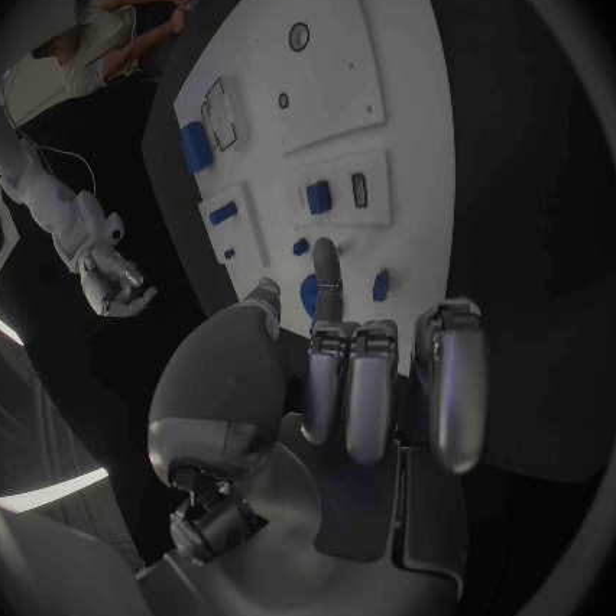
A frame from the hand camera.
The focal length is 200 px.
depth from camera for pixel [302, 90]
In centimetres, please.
Somewhere near 13.1 centimeters.
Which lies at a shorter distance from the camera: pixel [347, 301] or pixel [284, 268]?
Pixel [347, 301] is nearer the lens.
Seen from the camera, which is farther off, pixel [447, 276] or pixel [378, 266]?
Pixel [378, 266], by depth.
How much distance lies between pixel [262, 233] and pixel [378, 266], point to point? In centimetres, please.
I'd say 16.7 centimeters.
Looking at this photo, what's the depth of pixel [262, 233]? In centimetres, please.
It's 27.3 centimeters away.
